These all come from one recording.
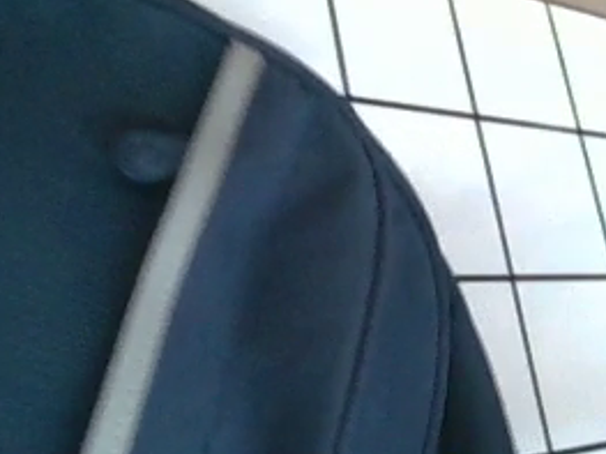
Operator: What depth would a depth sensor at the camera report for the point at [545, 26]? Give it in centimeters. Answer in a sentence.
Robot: The image puts the point at [545, 26] at a depth of 62.3 cm.
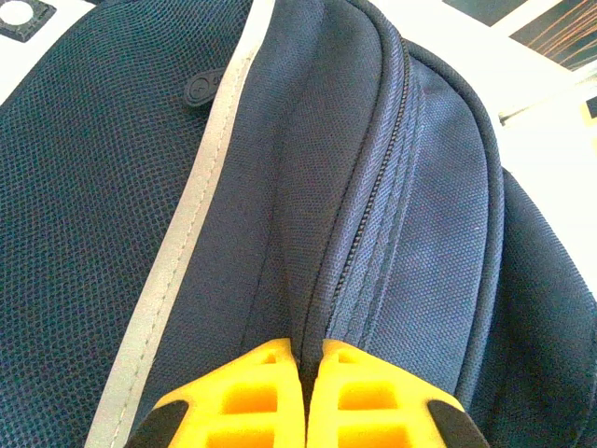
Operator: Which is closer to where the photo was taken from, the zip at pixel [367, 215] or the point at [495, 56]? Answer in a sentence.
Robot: Of the zip at pixel [367, 215] and the point at [495, 56], the shallower in depth is the zip at pixel [367, 215].
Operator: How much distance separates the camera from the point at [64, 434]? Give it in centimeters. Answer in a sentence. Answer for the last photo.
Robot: Looking through the camera, the point at [64, 434] is about 10.6 cm away.
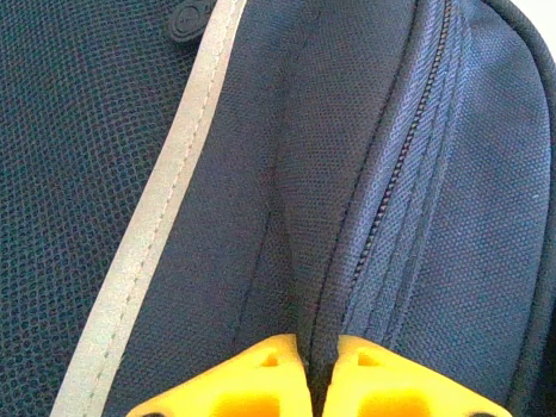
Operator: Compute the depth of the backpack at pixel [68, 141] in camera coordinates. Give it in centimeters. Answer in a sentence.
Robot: The backpack at pixel [68, 141] is at a depth of 13.0 cm.
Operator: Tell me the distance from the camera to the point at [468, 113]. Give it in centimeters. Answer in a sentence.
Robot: The camera sees the point at [468, 113] at a depth of 11.8 cm.
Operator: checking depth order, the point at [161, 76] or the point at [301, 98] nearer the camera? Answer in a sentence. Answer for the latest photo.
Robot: Of the point at [161, 76] and the point at [301, 98], the camera is closer to the point at [301, 98].
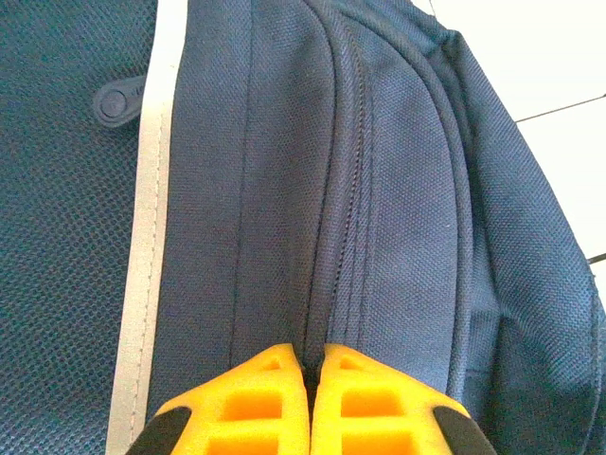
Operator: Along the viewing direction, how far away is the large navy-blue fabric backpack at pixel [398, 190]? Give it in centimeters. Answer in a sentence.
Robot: The large navy-blue fabric backpack at pixel [398, 190] appears at a camera distance of 11.6 cm.
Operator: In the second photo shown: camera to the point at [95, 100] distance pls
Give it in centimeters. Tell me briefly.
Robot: The depth of the point at [95, 100] is 13.3 cm.
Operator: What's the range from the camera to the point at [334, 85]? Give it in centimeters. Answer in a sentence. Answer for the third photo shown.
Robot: The z-distance from the camera to the point at [334, 85] is 10.0 cm.
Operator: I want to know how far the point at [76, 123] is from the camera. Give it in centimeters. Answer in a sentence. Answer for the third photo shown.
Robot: Looking through the camera, the point at [76, 123] is about 13.1 cm away.
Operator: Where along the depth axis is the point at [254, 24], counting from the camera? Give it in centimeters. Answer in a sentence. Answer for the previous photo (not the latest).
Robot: The point at [254, 24] has a depth from the camera of 12.2 cm.
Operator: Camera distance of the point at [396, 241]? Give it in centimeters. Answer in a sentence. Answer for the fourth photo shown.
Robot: The estimated depth of the point at [396, 241] from the camera is 11.2 cm.
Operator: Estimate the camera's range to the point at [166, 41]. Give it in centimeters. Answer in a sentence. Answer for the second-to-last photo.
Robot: In camera coordinates, the point at [166, 41] has a depth of 13.2 cm.
